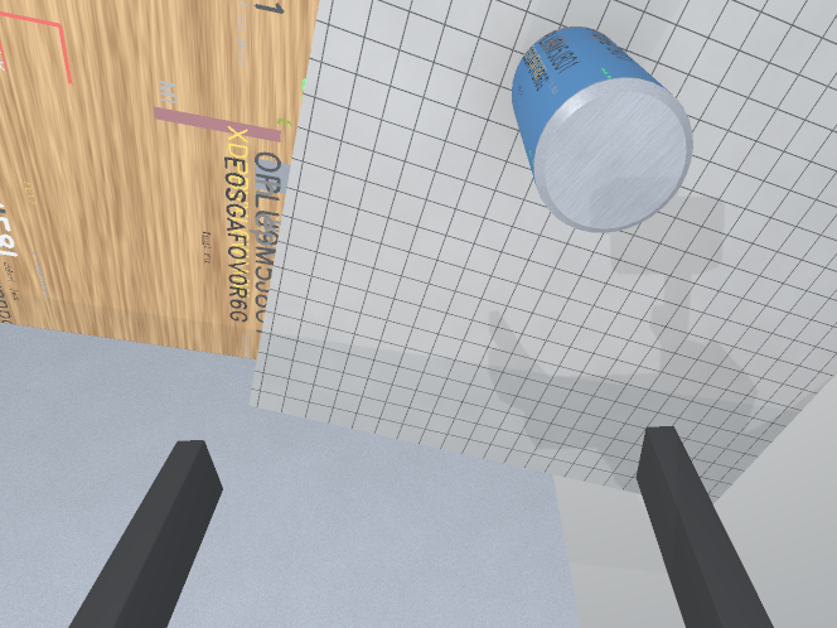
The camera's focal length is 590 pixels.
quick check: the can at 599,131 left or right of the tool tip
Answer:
right
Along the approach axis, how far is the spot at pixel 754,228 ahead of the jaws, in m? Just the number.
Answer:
0.275
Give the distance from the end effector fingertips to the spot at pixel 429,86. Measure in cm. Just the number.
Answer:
27.2
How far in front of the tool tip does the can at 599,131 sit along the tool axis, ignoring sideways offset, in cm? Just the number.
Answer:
14.9
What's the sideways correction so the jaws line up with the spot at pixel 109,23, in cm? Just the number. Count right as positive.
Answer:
-18.1
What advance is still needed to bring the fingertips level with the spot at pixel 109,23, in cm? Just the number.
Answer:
27.0
